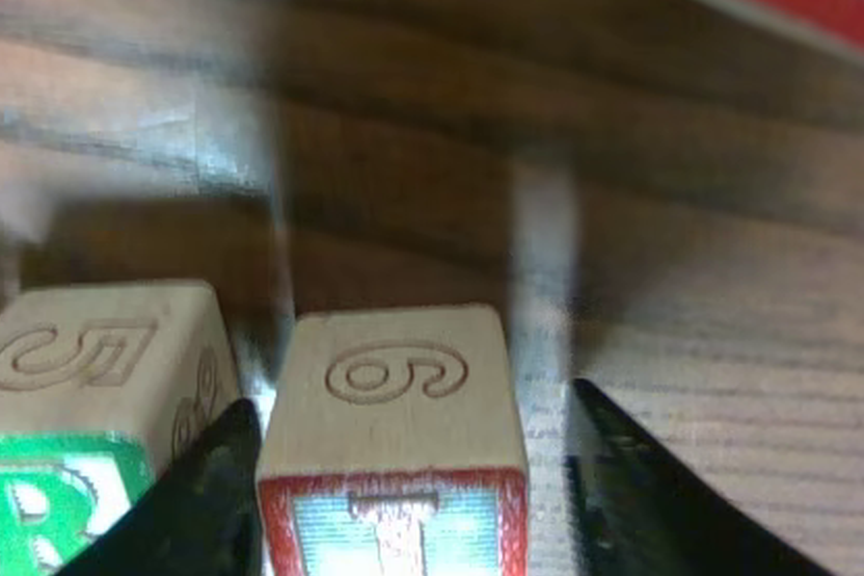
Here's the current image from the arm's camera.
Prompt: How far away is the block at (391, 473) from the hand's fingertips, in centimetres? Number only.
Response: 2.4

